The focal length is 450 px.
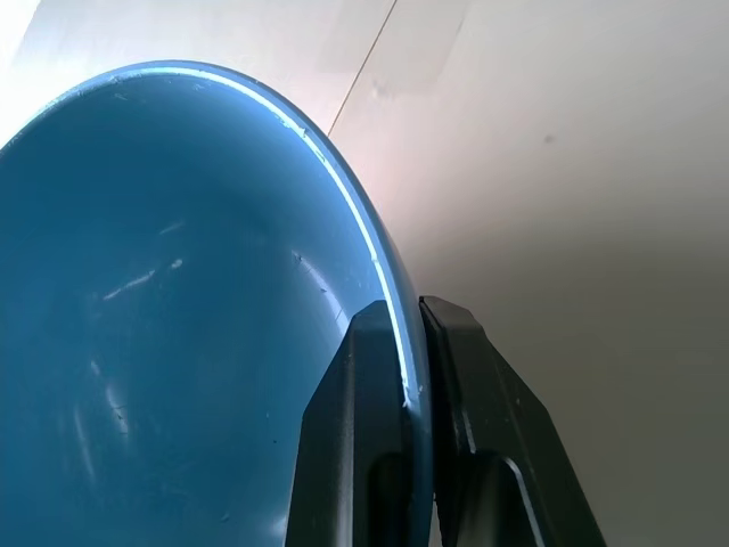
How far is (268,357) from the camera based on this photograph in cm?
13.9

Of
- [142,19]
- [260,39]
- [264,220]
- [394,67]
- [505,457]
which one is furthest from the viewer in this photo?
[142,19]

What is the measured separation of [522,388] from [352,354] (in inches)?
1.00

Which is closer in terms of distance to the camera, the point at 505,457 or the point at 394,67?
the point at 505,457

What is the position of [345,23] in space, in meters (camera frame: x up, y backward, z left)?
(0.103, -0.181, 0.008)

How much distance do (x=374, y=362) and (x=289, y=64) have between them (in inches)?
6.56

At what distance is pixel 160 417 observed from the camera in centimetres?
15.1

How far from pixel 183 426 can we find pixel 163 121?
98mm

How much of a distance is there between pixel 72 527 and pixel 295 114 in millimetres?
149

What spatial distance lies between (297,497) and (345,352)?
0.021 m

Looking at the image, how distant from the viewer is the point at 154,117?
4.11 inches

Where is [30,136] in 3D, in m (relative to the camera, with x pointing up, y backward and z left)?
(0.037, -0.116, 0.087)

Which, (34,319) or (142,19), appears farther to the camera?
(142,19)

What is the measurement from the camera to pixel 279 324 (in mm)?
136

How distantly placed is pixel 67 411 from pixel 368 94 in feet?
0.502

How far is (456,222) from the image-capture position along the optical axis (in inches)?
5.34

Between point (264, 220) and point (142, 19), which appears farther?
point (142, 19)

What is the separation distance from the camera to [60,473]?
14.5 cm

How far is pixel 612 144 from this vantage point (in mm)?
119

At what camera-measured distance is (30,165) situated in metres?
0.123

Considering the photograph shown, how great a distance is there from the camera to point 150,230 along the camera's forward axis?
0.477 feet

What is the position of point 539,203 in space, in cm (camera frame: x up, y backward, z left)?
(2.0, -12.6, -4.8)

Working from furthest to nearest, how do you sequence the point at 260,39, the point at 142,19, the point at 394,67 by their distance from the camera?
the point at 142,19 → the point at 260,39 → the point at 394,67
